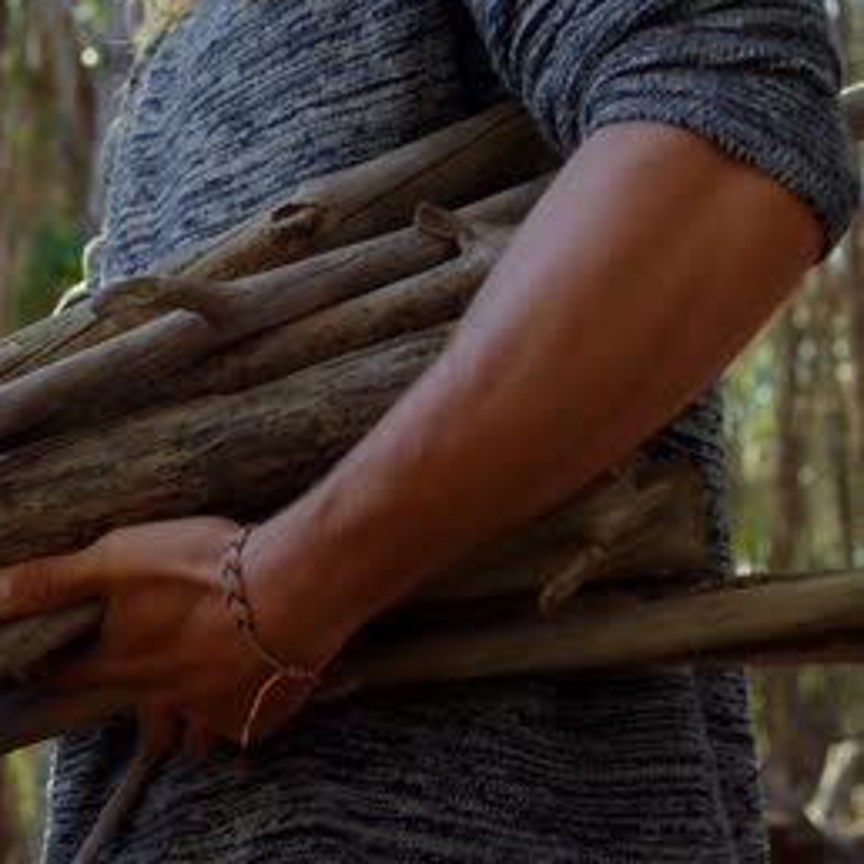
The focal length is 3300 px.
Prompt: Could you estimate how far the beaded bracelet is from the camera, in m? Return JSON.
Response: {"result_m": 1.27}

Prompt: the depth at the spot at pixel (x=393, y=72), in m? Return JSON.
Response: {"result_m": 1.40}

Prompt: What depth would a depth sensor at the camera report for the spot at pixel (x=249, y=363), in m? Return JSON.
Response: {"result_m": 1.33}

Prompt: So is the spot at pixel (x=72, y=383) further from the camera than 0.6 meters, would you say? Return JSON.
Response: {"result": true}

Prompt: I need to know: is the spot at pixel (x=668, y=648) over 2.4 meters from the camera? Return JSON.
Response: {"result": false}

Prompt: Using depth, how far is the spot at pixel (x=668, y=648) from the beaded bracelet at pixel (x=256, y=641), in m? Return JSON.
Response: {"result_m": 0.17}

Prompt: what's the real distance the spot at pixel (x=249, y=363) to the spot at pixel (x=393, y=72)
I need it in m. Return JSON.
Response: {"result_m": 0.16}

